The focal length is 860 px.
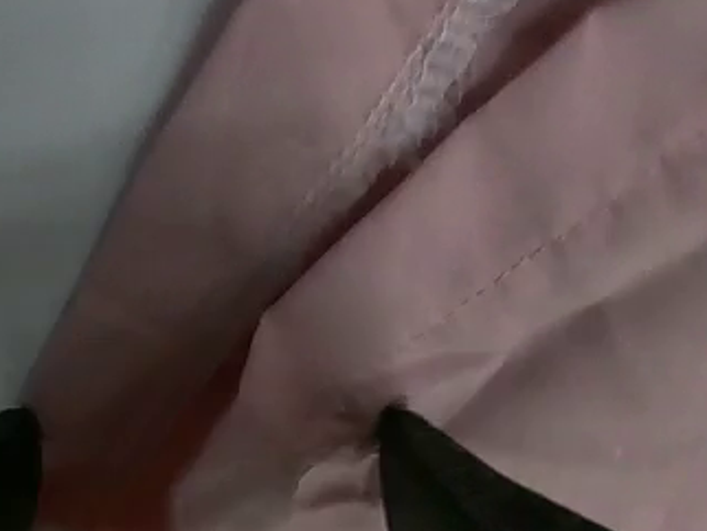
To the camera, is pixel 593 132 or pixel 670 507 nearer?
pixel 593 132

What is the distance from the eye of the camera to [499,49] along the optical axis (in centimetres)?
12.5

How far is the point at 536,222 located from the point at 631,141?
1.7cm

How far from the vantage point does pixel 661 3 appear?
125 mm

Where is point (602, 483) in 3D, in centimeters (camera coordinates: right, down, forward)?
(4.8, 4.3, 17.3)

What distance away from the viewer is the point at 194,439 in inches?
5.67

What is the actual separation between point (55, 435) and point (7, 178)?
0.048 meters

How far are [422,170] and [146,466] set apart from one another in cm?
6.9

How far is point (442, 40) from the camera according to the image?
12.1 centimetres

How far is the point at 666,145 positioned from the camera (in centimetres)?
13.5

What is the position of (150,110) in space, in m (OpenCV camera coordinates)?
(-0.028, -0.021, 0.118)

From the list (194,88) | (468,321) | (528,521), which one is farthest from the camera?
(468,321)

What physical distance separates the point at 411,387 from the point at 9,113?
7.6 cm

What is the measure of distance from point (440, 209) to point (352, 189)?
0.014 meters

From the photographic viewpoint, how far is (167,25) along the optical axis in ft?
0.368

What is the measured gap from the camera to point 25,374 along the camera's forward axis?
14.0 centimetres

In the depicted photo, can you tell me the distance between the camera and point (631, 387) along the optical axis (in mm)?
162

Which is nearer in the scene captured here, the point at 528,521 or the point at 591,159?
the point at 528,521

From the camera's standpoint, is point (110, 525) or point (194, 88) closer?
point (194, 88)

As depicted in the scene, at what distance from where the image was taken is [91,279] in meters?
0.130

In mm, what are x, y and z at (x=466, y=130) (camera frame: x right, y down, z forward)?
(16, -19, 129)

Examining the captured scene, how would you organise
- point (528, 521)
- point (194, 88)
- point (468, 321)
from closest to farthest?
point (528, 521) < point (194, 88) < point (468, 321)
